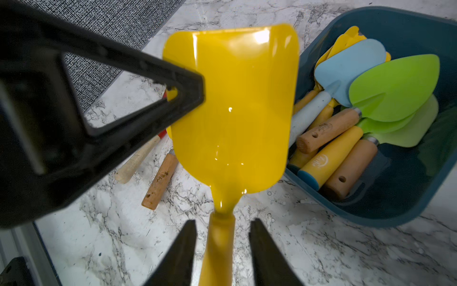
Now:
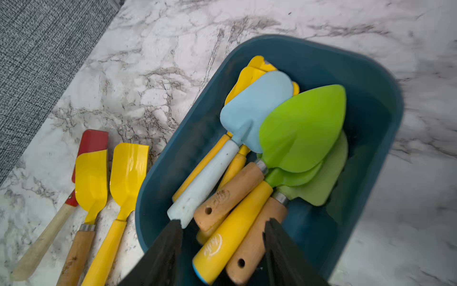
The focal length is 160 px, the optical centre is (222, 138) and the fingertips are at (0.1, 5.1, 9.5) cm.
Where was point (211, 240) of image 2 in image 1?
[316, 158]
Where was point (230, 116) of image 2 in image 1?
[322, 74]
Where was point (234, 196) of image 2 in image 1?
[336, 128]
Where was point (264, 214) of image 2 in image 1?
[357, 149]
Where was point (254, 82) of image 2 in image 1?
[347, 47]
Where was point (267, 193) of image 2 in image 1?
[359, 135]
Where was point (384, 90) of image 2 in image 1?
out of view
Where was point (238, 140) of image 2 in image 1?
[330, 93]
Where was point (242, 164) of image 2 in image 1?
[331, 113]
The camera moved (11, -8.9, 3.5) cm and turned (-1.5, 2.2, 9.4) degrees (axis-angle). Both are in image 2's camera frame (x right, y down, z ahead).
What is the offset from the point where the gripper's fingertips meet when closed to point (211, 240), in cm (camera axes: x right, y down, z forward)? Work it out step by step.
In image 1: (316, 158)
Lens distortion: small
With the camera's turn undone = (316, 158) rotated by (1.5, -2.2, -9.4) degrees = (309, 139)
Parallax in y = 139 − 240 = -101 px
Pixels from centre = 139 − 138 = 1 px
Depth = (focal length × move down − pixels from centre × move ahead) / parallax = (160 × (-8.9) − 1 × 3.5) / (-101) = (-1424 − 3.5) / (-101) = -1427.5 / (-101) = 14.1 cm
Right of the camera ≈ -1.0 cm
Down from the camera ≈ 8.4 cm
Offset = (right, down, depth) − fingertips = (-1.0, 8.4, 14.1) − (0.1, 5.1, 9.5) = (-1.1, 3.3, 4.6) cm
Would the fingertips close on that exact spot? no
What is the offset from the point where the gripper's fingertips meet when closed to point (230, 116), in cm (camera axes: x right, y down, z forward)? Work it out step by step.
In image 1: (322, 74)
Lens distortion: small
With the camera's turn undone = (322, 74) rotated by (1.5, -2.2, -9.4) degrees = (303, 56)
Parallax in x = 303 − 230 = 73 px
Pixels from centre = 303 − 222 = 81 px
Depth = (focal length × move right − pixels from centre × move ahead) / parallax = (160 × 11 − 81 × 3.5) / 73 = (1760 − 283.5) / 73 = 1476.5 / 73 = 20.2 cm
Right of the camera ≈ 1.0 cm
Down from the camera ≈ -2.6 cm
Offset = (right, down, depth) − fingertips = (1.0, -2.6, 20.2) − (0.1, 5.1, 9.5) = (0.9, -7.7, 10.7) cm
Would the fingertips close on that exact spot? no
